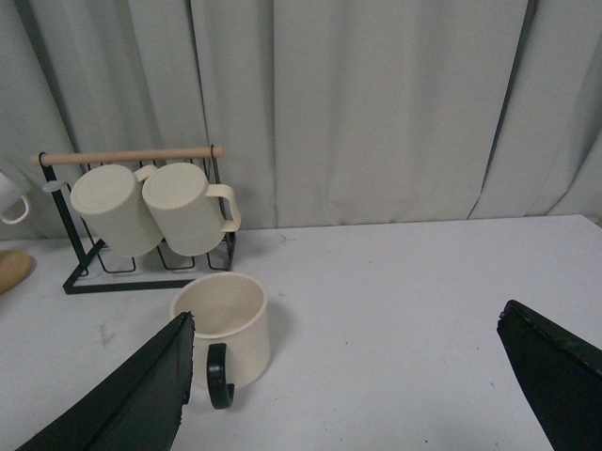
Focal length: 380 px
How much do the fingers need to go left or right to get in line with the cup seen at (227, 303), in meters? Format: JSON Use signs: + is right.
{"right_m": -0.092}
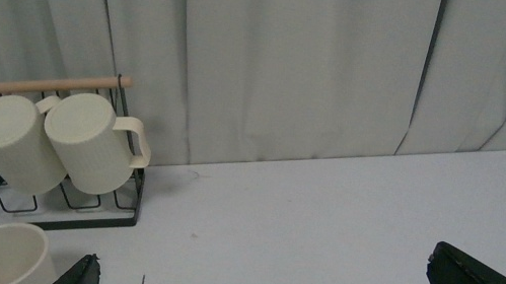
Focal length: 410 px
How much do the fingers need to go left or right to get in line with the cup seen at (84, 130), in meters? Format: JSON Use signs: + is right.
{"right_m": -0.145}
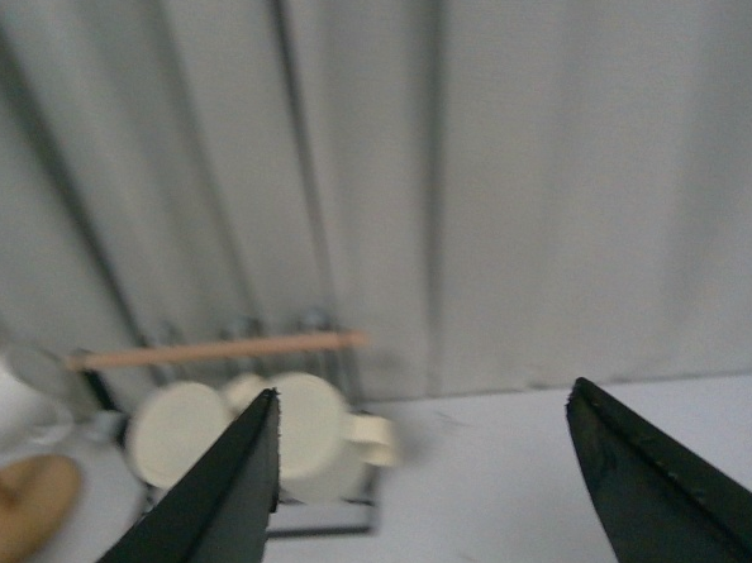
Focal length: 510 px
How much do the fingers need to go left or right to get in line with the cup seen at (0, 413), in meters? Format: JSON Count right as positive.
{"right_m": -0.305}
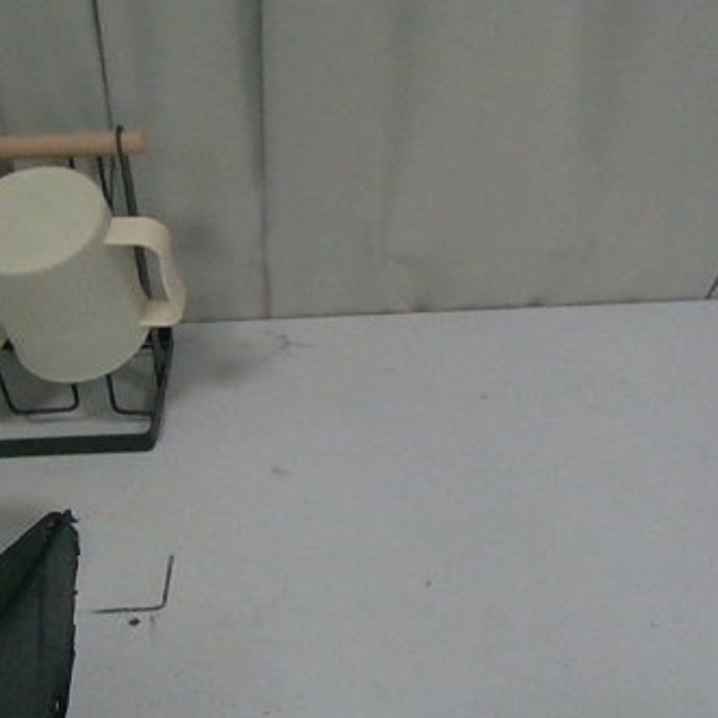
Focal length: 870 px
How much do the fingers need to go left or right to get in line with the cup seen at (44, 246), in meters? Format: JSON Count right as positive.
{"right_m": -0.145}
